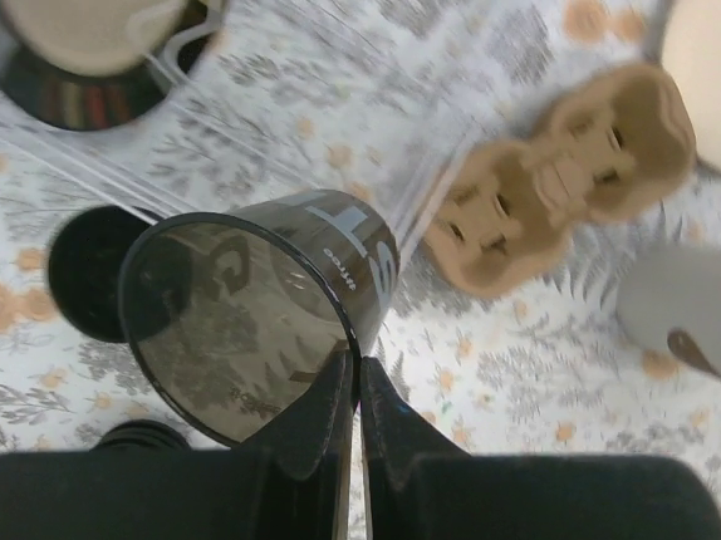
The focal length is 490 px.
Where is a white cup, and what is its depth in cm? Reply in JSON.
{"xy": [695, 304], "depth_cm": 36.5}
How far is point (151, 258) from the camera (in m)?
0.16
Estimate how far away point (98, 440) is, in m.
0.44
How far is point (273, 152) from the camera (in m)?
0.41
